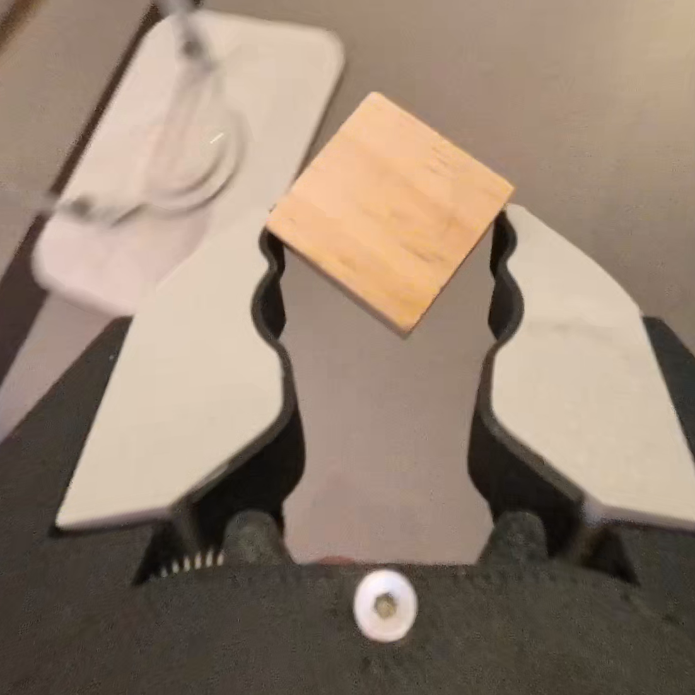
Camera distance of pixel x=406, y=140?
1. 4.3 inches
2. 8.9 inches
1.
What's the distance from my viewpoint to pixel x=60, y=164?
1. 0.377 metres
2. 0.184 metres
1.
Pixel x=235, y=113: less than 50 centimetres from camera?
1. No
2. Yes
2.
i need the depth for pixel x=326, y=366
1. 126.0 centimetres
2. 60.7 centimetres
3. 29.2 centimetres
3.
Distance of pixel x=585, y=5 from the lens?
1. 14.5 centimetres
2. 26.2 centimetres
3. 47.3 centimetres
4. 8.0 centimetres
2.
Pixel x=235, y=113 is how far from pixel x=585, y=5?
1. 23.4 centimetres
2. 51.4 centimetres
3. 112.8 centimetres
1.
